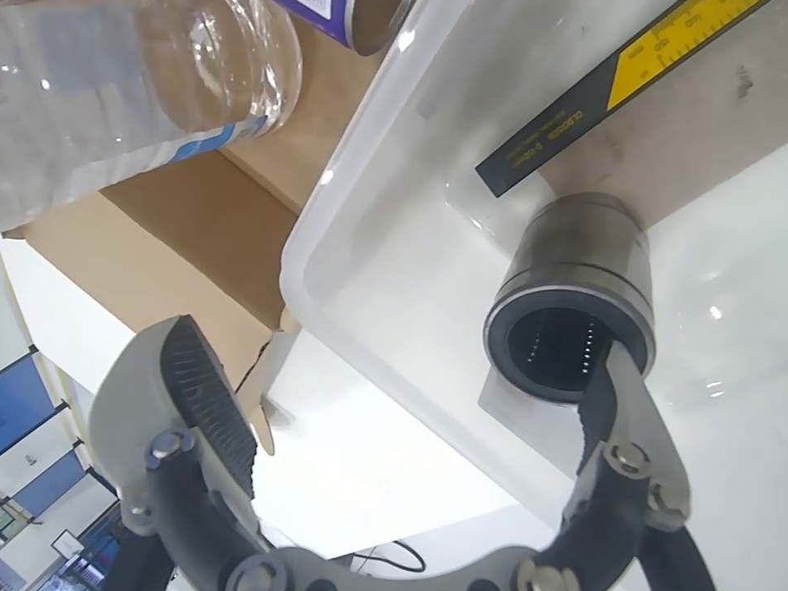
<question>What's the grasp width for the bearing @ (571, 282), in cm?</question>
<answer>~4.8 cm</answer>
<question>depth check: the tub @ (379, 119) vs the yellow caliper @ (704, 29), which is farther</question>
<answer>the yellow caliper</answer>
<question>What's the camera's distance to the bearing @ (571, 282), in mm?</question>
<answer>~114 mm</answer>
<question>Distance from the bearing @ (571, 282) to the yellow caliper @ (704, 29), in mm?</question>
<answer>~87 mm</answer>
